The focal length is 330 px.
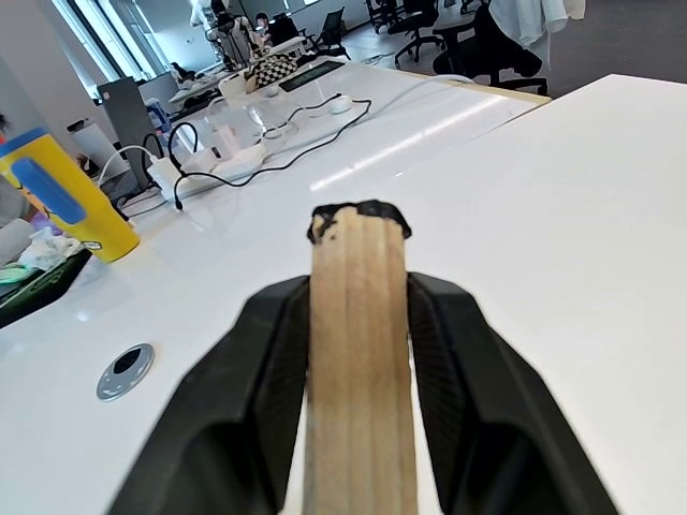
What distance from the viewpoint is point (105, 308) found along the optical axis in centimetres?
43.0

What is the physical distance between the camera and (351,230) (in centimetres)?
9.3

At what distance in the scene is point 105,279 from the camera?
50.4 cm

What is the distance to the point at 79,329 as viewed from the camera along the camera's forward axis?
41.1 centimetres

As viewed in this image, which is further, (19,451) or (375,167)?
(375,167)

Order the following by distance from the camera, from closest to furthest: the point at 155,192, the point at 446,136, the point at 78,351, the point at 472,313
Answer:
1. the point at 472,313
2. the point at 78,351
3. the point at 446,136
4. the point at 155,192

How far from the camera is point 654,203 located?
23.5 centimetres

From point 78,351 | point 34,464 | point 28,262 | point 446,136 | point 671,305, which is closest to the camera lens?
point 671,305

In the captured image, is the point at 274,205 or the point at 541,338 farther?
the point at 274,205

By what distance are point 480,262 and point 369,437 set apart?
0.204m

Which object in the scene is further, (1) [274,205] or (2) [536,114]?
(1) [274,205]

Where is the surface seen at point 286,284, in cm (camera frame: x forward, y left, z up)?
(8.4, 1.7, -0.3)

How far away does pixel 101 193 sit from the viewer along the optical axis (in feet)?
1.718

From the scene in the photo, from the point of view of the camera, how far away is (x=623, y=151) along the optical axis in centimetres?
28.8

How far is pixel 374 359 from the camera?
0.085 metres

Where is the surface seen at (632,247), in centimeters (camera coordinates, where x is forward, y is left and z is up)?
(21.6, -18.7, 1.6)

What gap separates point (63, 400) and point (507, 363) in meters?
0.410

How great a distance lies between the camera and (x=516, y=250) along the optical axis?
249 millimetres

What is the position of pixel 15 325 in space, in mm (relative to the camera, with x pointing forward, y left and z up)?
(501, 519, -83)

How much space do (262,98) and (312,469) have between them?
147.6 cm

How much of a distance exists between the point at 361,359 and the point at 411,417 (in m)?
0.019

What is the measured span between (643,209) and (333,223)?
261 mm

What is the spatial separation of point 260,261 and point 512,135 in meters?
0.323
